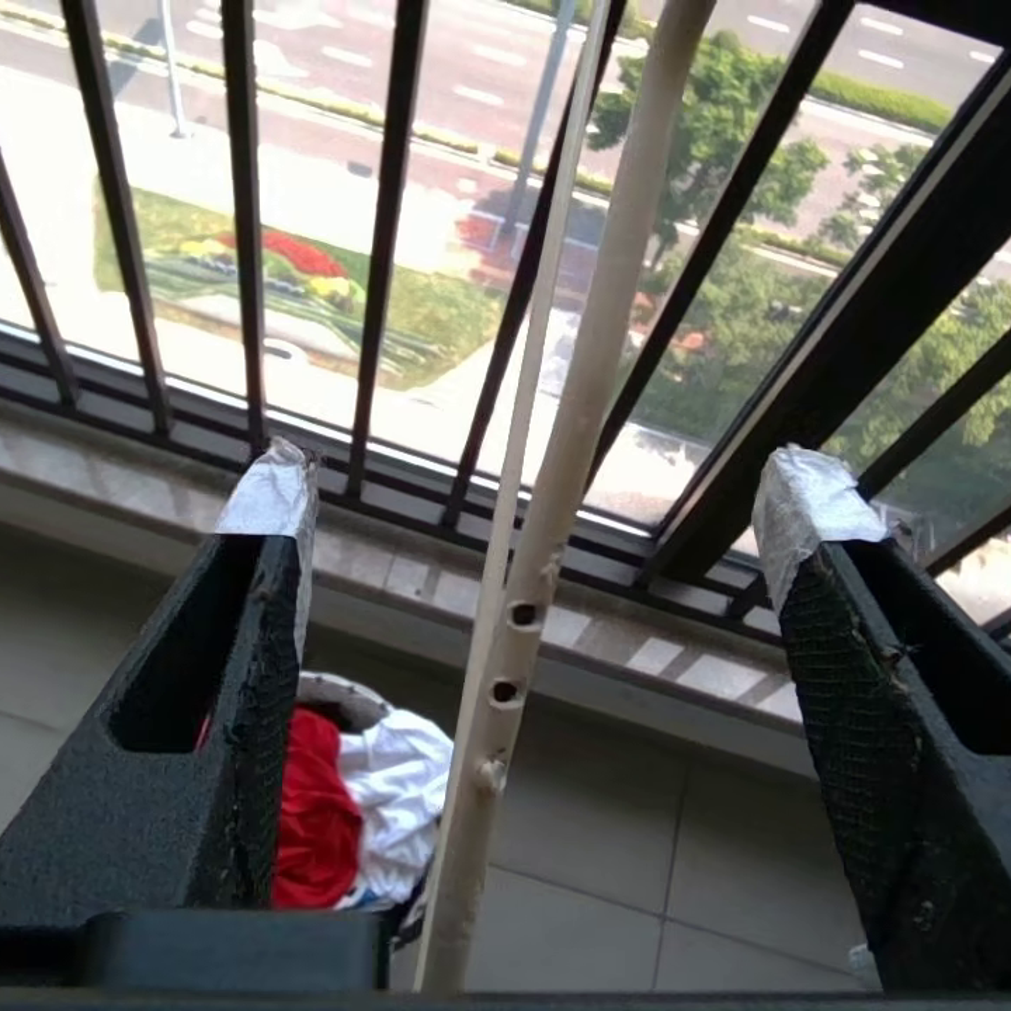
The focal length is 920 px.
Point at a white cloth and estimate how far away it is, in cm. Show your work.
Location: (389, 756)
Endpoints: (394, 709), (394, 904)
Apparent span = 904 − 709 = 195 px
Real span ≈ 19.3 cm
Depth = focal length × real span / apparent span = 920 × 19.3 / 195 = 91.1 cm
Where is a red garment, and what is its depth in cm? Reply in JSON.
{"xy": [322, 819], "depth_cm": 91.2}
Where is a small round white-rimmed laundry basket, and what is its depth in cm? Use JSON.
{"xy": [333, 697], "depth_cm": 101.4}
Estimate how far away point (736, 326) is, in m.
0.808
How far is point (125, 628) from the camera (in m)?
1.329
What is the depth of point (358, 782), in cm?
95.0
